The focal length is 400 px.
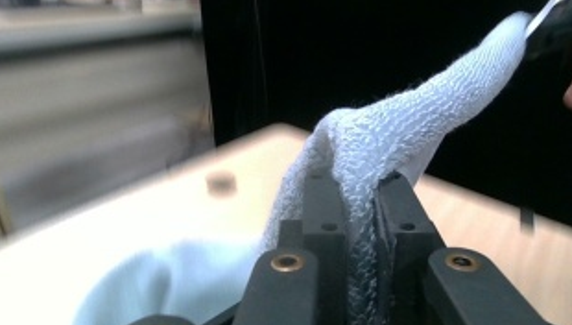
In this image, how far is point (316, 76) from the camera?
162.6 centimetres

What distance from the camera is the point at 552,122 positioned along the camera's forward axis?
3.896ft

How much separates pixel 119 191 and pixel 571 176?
179.8cm

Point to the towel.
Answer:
(403, 126)

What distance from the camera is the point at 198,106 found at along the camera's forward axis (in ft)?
7.202

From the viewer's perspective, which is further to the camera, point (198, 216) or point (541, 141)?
point (541, 141)

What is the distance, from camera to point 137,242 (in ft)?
1.763

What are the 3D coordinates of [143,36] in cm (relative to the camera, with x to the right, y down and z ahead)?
(-61.1, -54.2, 178.0)

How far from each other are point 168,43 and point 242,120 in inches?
20.82

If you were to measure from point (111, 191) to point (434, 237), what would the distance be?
1.983 meters

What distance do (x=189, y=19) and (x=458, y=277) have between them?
78.22 inches

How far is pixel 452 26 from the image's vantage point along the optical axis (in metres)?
1.254

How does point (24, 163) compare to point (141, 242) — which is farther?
point (24, 163)

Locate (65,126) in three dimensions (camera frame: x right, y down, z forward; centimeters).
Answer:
(-85.7, -13.9, 162.3)

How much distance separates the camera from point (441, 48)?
4.257ft

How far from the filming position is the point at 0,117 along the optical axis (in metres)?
1.427

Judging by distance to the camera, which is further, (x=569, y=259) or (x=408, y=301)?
(x=569, y=259)

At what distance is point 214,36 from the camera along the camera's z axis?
62.00 inches
